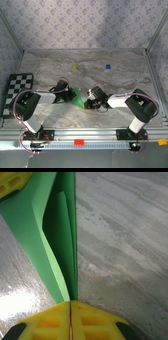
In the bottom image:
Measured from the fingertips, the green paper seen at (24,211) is 3.4in away.
